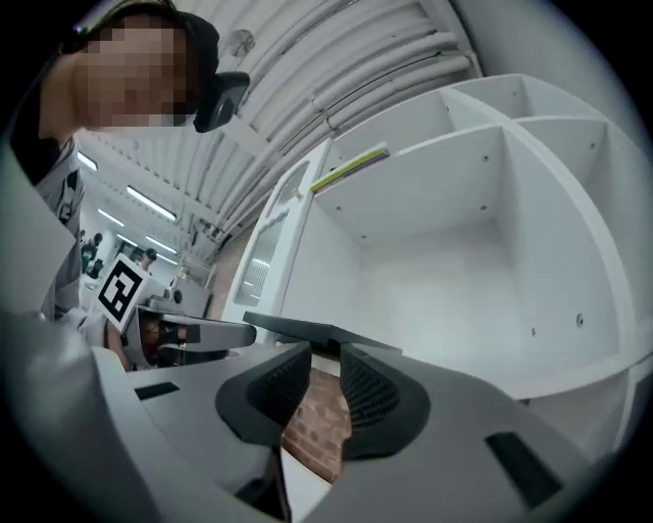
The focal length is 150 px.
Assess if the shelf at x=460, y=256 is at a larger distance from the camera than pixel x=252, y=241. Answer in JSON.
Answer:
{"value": false}
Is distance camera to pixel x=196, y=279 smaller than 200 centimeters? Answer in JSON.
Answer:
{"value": false}
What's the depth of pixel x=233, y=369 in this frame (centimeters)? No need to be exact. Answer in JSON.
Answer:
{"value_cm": 6}
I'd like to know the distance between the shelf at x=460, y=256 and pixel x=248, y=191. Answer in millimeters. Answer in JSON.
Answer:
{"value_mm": 1985}
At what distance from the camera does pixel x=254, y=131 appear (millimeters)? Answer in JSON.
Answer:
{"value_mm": 1215}
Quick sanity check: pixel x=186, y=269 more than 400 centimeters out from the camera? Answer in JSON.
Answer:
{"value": false}
